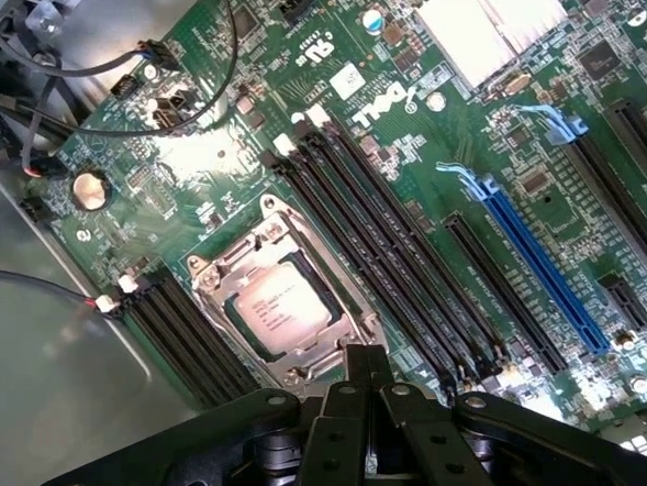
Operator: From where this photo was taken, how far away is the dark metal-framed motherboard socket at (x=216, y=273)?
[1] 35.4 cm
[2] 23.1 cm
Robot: [2] 23.1 cm
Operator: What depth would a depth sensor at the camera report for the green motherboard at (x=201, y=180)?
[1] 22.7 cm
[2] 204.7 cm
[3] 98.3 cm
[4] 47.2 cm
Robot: [1] 22.7 cm
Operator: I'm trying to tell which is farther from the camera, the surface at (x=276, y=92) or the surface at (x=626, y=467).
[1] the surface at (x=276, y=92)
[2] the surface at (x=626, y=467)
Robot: [1] the surface at (x=276, y=92)
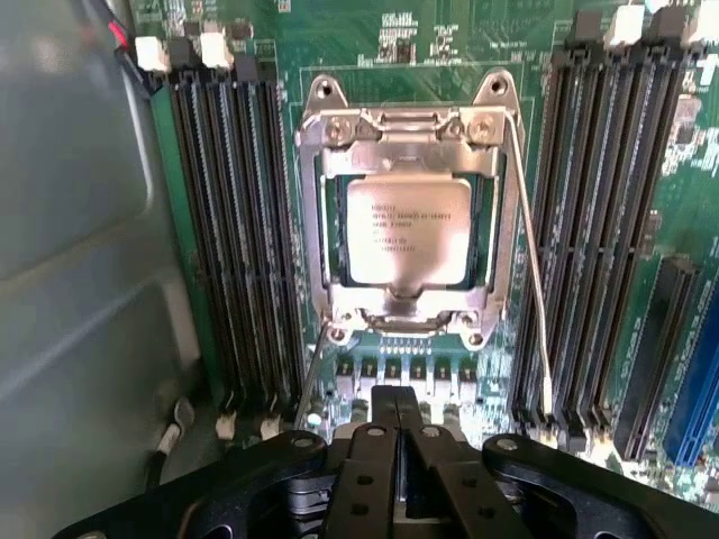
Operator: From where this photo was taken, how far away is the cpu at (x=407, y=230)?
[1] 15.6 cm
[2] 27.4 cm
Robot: [1] 15.6 cm
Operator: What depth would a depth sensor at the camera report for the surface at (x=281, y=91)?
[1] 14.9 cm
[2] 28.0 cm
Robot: [1] 14.9 cm
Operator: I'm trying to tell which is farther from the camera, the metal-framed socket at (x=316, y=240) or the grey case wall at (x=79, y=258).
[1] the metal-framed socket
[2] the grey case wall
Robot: [1] the metal-framed socket
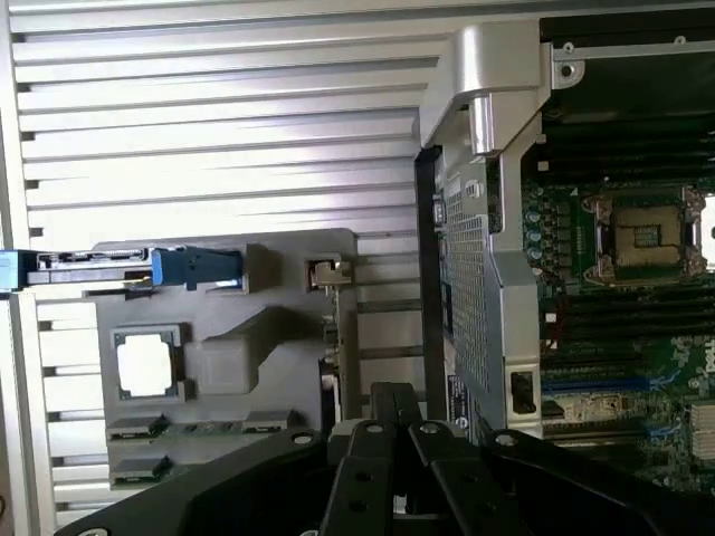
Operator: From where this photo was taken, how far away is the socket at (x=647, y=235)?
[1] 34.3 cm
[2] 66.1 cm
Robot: [1] 34.3 cm
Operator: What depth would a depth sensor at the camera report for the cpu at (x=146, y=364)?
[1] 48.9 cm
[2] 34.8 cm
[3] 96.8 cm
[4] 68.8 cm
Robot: [2] 34.8 cm
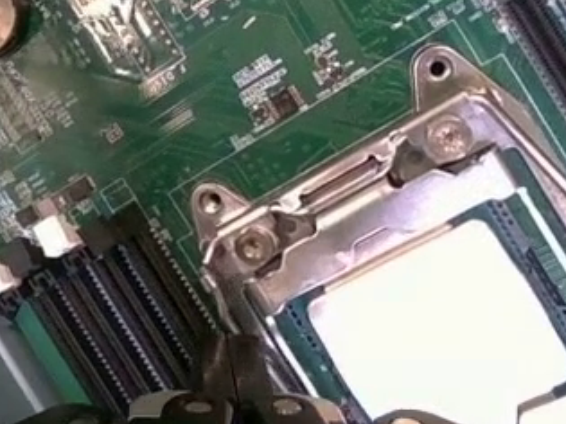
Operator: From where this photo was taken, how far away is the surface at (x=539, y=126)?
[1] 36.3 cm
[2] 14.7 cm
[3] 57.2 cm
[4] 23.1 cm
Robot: [2] 14.7 cm
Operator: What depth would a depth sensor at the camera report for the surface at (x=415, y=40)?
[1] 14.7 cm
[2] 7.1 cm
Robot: [1] 14.7 cm
